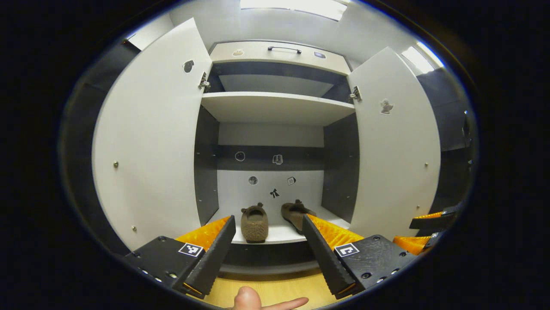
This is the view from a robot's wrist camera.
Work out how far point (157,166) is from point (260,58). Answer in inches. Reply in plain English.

Between point (157,166) and point (260,58), the distance is 16.9 in.

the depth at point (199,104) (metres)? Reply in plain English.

The camera is separated from point (199,104) by 0.307 m.

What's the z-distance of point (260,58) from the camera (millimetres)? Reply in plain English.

The distance between the lens and point (260,58) is 327 mm.

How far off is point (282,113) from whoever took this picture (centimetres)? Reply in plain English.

The range from the camera to point (282,113) is 47.1 cm.

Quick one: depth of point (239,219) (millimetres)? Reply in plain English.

Point (239,219) lies at roughly 448 mm from the camera.

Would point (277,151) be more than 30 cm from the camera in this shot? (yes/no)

yes

